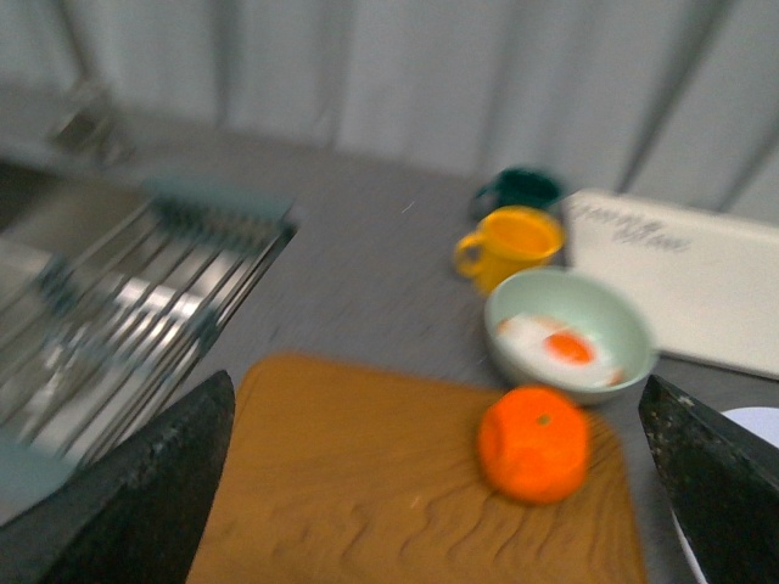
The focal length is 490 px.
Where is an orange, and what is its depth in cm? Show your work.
Location: (533, 444)
Endpoints: (533, 387), (533, 503)
Span in the image = 503 - 387 = 116 px
Physical span ≈ 7.4 cm
Depth = focal length · physical span / span in the image = 490 · 7.4 / 116 = 31.3 cm
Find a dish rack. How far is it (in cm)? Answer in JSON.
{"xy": [110, 304], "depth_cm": 51.1}
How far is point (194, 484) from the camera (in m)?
0.084
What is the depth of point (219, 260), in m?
0.588
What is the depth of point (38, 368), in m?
0.424
